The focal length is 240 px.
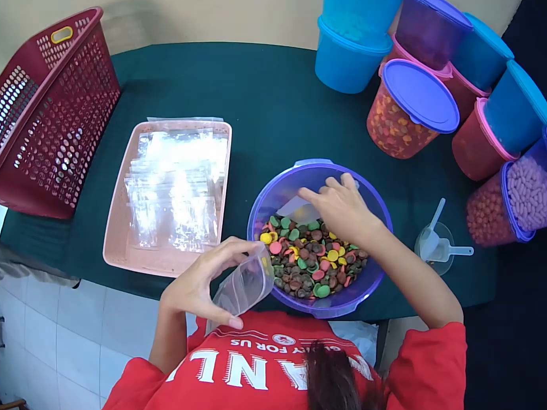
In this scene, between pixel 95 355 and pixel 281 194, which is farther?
pixel 95 355

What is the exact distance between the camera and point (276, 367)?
0.207m

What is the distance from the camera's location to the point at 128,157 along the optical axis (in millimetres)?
437

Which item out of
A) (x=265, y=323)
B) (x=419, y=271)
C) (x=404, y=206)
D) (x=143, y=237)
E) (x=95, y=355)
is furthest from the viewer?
(x=95, y=355)

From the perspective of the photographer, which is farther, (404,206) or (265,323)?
(404,206)

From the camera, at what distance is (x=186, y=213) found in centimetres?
45.2

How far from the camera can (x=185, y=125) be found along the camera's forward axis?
1.607 feet

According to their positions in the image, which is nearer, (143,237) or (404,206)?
(143,237)

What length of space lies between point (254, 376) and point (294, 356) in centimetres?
5.7

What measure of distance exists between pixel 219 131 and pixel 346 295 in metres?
0.409

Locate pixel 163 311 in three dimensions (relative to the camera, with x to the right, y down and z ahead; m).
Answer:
(-0.132, 0.134, 0.257)

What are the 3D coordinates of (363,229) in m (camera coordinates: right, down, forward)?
(0.113, 0.030, 0.289)

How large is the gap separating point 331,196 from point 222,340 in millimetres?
227

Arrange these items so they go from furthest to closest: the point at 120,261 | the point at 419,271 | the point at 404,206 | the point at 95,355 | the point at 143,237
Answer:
the point at 95,355, the point at 404,206, the point at 143,237, the point at 120,261, the point at 419,271

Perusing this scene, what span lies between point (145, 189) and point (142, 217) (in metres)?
0.059

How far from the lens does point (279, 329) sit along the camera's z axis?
0.300 metres

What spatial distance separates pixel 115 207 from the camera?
0.408m

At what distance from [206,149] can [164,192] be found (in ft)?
0.408

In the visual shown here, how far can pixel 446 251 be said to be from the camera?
0.459 m

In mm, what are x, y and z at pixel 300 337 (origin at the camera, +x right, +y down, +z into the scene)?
(40, 174, 285)

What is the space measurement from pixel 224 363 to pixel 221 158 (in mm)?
370

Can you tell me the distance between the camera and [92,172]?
1.600ft

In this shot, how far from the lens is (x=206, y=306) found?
0.238 m
